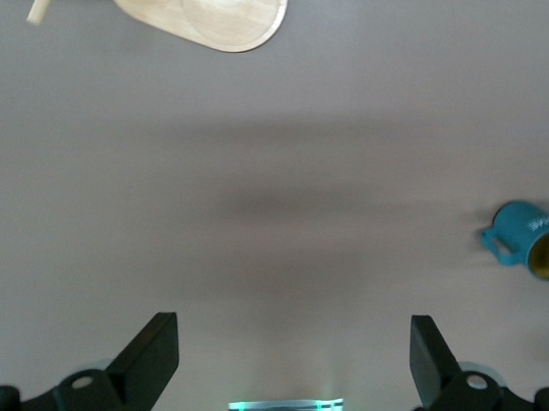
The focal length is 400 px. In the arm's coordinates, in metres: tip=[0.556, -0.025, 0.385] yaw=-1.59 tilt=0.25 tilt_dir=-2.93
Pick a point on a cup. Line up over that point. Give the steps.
Cup: pixel (519, 237)
Where the gripper would land: (295, 122)
Offset right in the picture ≈ 0.290 m
Offset up in the picture ≈ -0.144 m
Picture right, in the arm's axes = (cos(yaw), sin(yaw)) = (cos(-1.59), sin(-1.59)) = (-0.019, -1.000)
Picture up, in the arm's axes = (-sin(yaw), cos(yaw)) = (1.000, -0.019)
Move = offset right × picture right + offset up × picture up = 0.290 × (-0.019, -1.000) + (-0.144) × (1.000, -0.019) = (-0.150, -0.287) m
Goal = tip + move = (0.556, -0.025) + (-0.150, -0.287) = (0.406, -0.312) m
Length of the move = √((-0.150)² + (-0.287)²) = 0.324 m
Lined up before moving (within 0.02 m)? 0.324 ≥ 0.02, so no
